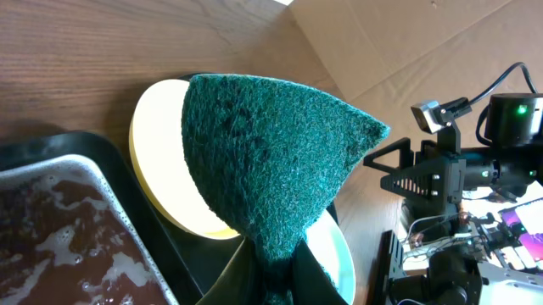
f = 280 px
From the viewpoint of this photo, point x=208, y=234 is 27 cm away.
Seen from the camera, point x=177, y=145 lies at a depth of 30 cm.
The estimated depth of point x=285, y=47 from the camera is 80 cm.
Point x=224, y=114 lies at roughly 8 cm from the camera.
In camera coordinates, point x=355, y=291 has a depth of 47 cm.
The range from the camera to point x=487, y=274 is 42 cm.
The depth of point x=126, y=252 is 22 cm.
